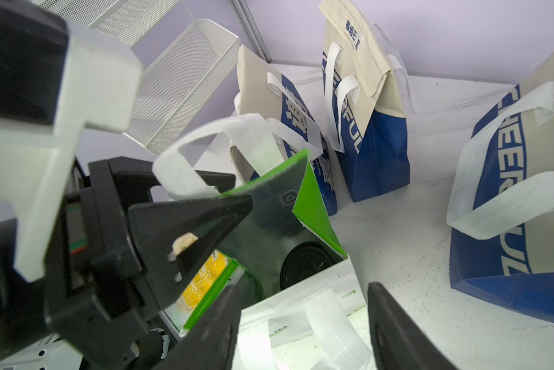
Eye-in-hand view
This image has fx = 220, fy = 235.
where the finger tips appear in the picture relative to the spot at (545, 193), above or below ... below
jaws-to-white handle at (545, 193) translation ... right 175 mm, up 4 mm and forward 72 mm
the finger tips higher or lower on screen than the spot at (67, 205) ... lower
